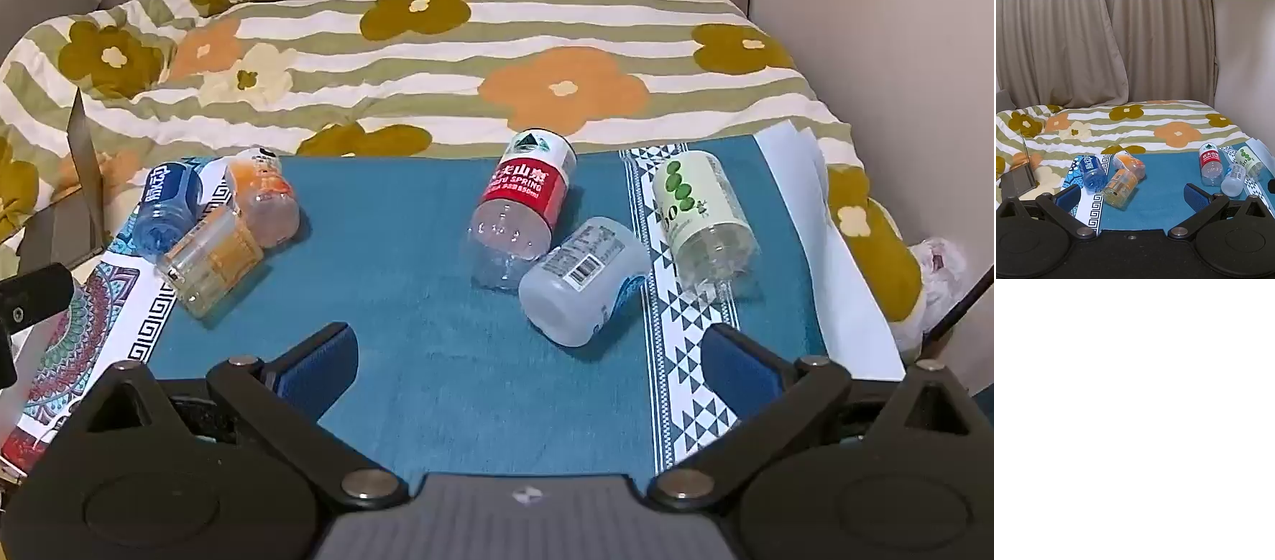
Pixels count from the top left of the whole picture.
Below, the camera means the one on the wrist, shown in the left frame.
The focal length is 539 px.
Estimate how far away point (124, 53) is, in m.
1.076
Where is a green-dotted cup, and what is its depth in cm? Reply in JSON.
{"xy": [705, 213], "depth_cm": 36.5}
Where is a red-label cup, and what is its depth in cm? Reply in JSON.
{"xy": [522, 204], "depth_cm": 37.9}
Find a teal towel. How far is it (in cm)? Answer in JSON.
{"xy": [431, 334], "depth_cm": 37.3}
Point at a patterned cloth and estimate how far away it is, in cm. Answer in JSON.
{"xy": [108, 327], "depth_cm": 37.0}
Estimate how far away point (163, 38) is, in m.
1.208
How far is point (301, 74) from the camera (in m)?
1.051
